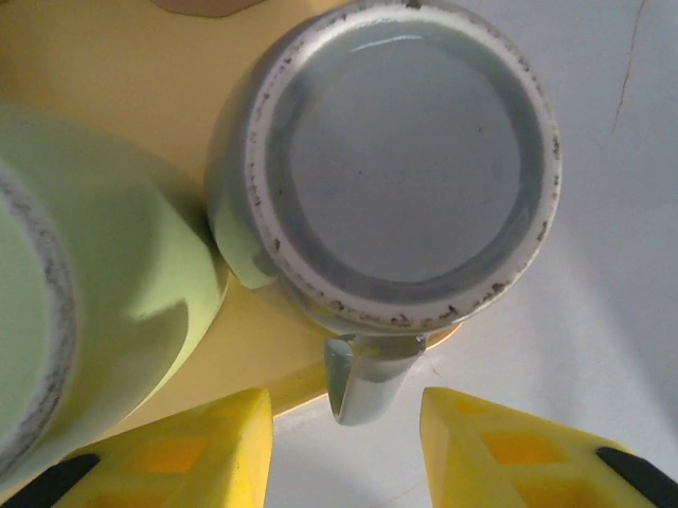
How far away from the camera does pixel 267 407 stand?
8.9cm

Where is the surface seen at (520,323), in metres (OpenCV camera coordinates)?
(0.082, 0.032, 0.188)

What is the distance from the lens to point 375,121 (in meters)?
0.07

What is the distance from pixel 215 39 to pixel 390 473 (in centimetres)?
19.1

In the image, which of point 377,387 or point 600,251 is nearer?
point 377,387

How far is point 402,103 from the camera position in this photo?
0.07m

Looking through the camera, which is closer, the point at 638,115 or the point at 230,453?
the point at 230,453

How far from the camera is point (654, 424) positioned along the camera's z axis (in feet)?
0.67

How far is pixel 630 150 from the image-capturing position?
0.19 metres

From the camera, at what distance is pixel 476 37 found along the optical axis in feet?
0.22

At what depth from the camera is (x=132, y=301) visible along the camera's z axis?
0.227 ft

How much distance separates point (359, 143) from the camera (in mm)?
66

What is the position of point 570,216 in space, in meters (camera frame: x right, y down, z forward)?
(0.106, -0.017, 0.189)

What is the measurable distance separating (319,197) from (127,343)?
41 mm

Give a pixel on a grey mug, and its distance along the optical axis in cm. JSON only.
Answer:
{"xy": [408, 158], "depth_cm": 6.8}

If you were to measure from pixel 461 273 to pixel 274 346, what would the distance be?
111 millimetres

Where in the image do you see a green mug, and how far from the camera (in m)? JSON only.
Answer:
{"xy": [95, 286], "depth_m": 0.061}

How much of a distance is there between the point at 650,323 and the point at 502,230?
0.606ft
